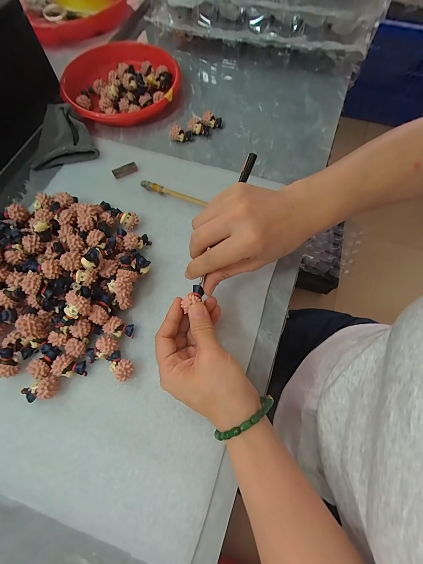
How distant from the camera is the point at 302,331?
456 mm

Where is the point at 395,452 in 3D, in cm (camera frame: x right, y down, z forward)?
(12.2, 11.3, 18.2)

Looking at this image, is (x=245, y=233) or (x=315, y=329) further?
(x=315, y=329)

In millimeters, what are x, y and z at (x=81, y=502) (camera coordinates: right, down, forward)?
(-110, 186, 231)

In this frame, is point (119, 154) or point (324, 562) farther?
point (119, 154)

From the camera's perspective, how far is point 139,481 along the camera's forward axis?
236 mm

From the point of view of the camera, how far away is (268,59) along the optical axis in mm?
460

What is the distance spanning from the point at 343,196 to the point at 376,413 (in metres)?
0.195

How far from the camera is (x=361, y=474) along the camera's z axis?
0.738 feet

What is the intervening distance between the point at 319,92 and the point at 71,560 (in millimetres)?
642

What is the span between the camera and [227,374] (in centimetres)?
21.5

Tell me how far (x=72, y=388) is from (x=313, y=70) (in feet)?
1.913

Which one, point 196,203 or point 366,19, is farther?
point 366,19

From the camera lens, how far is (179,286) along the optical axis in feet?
1.019

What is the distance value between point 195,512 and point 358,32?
2.088ft

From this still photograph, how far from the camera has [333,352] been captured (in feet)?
1.154

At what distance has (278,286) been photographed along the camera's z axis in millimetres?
311

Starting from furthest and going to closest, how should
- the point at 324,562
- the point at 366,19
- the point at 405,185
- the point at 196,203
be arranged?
1. the point at 366,19
2. the point at 196,203
3. the point at 405,185
4. the point at 324,562

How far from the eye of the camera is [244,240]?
0.686ft

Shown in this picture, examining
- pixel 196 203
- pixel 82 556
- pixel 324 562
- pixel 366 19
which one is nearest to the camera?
pixel 324 562

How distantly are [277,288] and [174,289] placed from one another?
4.60 inches

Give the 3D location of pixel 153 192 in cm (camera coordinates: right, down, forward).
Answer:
(-7.5, -11.7, 35.7)

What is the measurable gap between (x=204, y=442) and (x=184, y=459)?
2.2 centimetres
